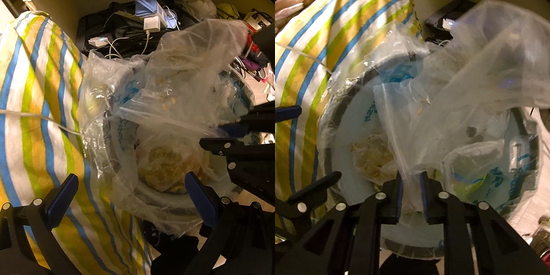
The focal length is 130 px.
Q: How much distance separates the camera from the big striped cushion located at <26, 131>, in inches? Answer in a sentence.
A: Looking through the camera, the big striped cushion located at <26, 131> is about 4 in away.
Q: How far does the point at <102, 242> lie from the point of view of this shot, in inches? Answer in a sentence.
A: From where the picture was taken, the point at <102, 242> is about 5 in away.
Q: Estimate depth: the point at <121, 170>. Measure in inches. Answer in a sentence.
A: Relative to the camera, the point at <121, 170> sits at a depth of 6 in.
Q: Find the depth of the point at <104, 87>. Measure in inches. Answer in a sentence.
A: The estimated depth of the point at <104, 87> from the camera is 6 in.
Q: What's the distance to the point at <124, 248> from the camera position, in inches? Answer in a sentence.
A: Seen from the camera, the point at <124, 248> lies at a depth of 8 in.
